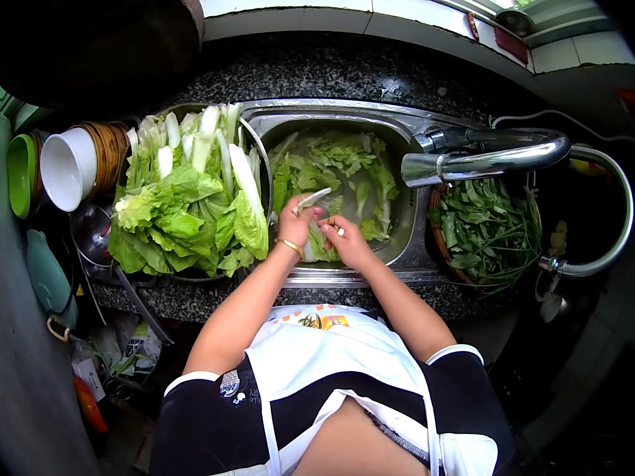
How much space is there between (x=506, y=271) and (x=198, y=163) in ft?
2.077

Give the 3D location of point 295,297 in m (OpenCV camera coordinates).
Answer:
(-0.046, 0.125, 0.502)

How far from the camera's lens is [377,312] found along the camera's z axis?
0.516 m

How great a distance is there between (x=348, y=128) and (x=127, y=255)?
0.518 metres

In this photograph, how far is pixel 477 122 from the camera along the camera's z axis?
0.402 meters

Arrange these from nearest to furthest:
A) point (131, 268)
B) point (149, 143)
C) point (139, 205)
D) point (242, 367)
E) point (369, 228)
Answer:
point (242, 367) → point (139, 205) → point (149, 143) → point (131, 268) → point (369, 228)

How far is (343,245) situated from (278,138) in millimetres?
279

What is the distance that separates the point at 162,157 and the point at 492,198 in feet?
1.973

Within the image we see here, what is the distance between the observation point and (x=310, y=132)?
503mm

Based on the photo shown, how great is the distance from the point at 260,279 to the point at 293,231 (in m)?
0.100

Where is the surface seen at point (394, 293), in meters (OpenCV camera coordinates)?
(0.131, 0.094, 0.397)

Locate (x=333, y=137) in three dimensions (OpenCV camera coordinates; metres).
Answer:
(0.036, -0.223, 0.507)

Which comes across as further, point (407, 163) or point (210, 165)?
point (210, 165)

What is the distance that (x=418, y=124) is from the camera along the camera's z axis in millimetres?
407

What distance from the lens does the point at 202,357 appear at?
28.5 centimetres

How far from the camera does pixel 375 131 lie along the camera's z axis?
1.654 feet

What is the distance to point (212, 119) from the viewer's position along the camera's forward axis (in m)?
0.308

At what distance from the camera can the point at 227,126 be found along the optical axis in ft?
1.044

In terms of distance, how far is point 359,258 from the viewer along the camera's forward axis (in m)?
0.429

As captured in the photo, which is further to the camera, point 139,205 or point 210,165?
point 210,165

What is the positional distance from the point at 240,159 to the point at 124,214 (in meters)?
0.190

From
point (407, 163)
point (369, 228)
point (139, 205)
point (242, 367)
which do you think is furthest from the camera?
point (369, 228)

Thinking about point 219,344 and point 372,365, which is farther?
point 219,344
